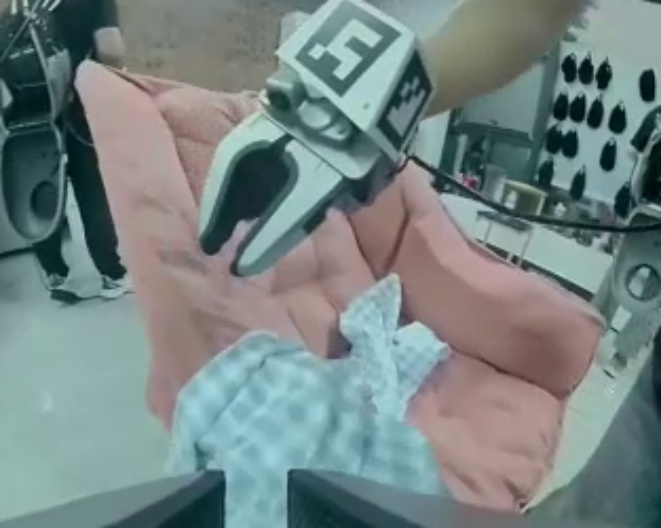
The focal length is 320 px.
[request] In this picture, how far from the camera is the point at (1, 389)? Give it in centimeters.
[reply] 66
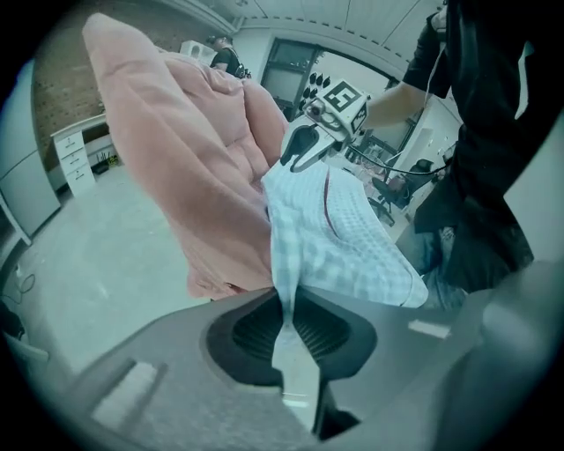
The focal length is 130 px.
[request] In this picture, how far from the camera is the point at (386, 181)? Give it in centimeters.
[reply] 180
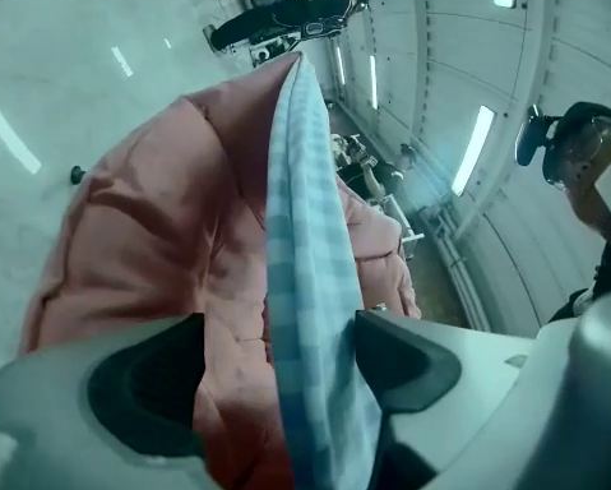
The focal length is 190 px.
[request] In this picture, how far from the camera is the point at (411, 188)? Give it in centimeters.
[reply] 365
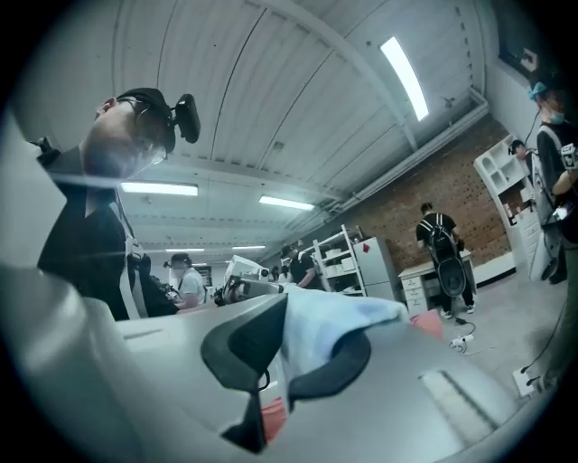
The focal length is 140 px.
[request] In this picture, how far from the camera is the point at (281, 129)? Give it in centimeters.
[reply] 156
